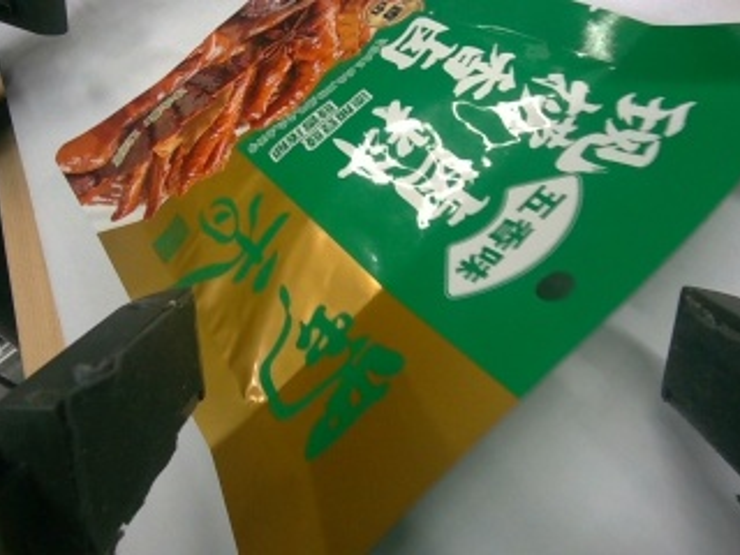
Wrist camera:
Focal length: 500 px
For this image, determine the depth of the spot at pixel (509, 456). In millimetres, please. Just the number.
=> 107
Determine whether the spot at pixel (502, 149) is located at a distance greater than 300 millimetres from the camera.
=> nope
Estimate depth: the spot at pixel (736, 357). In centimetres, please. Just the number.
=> 7.2
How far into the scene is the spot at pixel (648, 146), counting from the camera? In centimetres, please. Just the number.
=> 11.2
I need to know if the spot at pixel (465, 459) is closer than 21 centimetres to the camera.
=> yep
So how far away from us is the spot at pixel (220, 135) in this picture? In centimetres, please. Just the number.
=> 18.1
